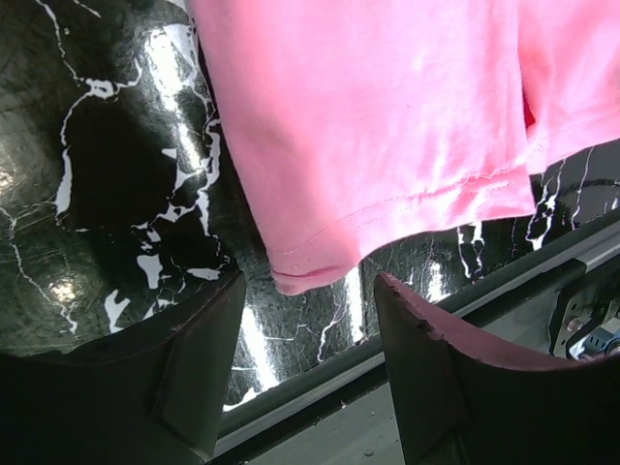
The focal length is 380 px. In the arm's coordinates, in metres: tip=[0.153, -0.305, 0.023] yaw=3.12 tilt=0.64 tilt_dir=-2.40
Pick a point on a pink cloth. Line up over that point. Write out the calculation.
Pink cloth: pixel (380, 126)
Going straight down, the gripper lands at: (306, 285)
Gap right in the picture ~ 0.032 m
Gap up in the picture ~ 0.059 m
Picture right, in the arm's axes = (cos(yaw), sin(yaw)) = (cos(3.12), sin(3.12)) = (-1.000, 0.022)
Picture up, in the arm's axes = (-sin(yaw), cos(yaw)) = (-0.022, -1.000)
Move = gap right * picture right + gap up * picture up = 0.032 * (-1.000, 0.022) + 0.059 * (-0.022, -1.000) = (-0.033, -0.058) m
Target = tip + move = (0.153, -0.305) + (-0.033, -0.058) = (0.120, -0.363) m
Length of the move = sqrt((-0.033)**2 + (-0.058)**2) = 0.067 m
Lined up before the move (within 0.02 m)? 0.067 >= 0.02, so no
